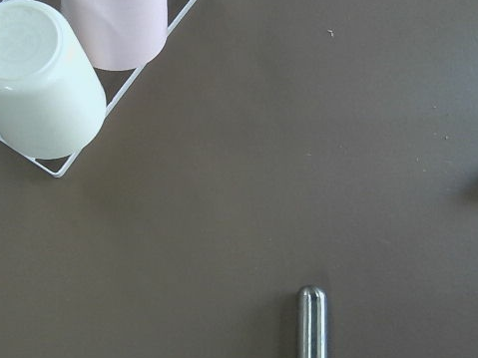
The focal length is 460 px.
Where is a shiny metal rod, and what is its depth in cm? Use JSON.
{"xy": [313, 305], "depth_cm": 37.7}
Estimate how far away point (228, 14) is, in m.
0.437
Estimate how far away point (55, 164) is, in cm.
39.0
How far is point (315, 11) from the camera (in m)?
0.449
